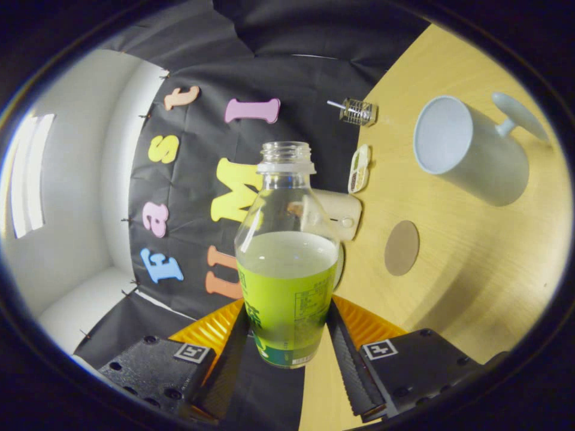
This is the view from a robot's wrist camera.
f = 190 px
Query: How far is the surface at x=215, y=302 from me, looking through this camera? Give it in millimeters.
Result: 958
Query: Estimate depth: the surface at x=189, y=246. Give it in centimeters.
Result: 94.5
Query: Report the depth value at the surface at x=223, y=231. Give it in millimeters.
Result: 905
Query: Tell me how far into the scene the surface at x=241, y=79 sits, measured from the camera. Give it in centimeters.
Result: 73.1
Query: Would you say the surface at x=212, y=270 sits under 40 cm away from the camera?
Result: No.
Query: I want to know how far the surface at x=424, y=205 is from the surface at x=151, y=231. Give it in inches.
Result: 50.0
